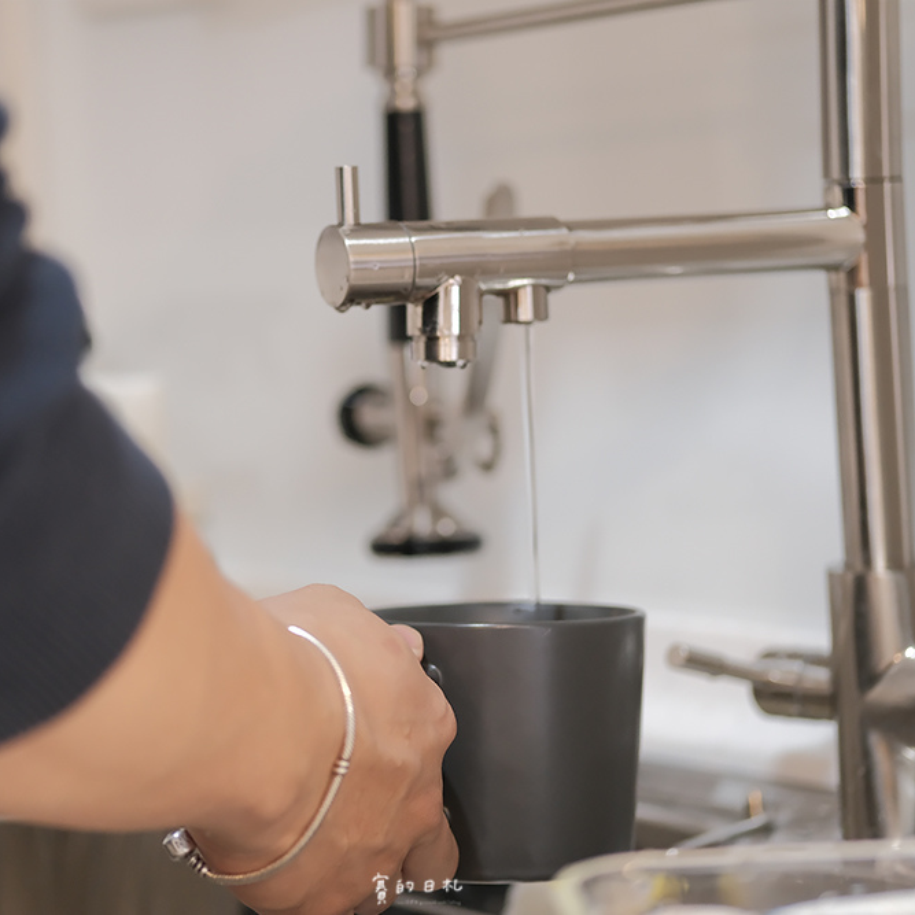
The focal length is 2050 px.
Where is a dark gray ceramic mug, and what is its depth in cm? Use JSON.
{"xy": [535, 731], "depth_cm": 63.9}
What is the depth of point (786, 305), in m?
0.94
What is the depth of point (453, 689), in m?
0.65
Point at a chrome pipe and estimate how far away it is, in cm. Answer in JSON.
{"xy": [571, 253], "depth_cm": 68.5}
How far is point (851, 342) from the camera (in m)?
0.74
